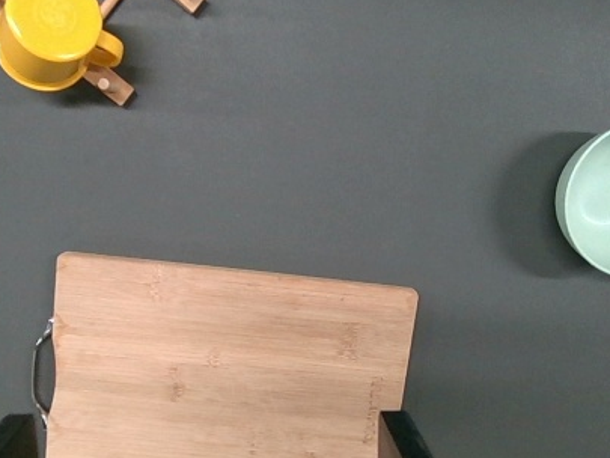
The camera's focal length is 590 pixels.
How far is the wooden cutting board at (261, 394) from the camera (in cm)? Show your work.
True size ≈ 32.0 cm
Opposite edges: (56, 373), (398, 409)
Apparent size = √((398 - 56)² + (409 - 373)²) = 344 px
Distance from the camera = focal length · true size / apparent size = 590 · 32.0 / 344 = 54.9 cm
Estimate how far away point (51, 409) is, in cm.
54.8
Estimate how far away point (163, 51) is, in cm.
51.3
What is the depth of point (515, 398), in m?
0.560
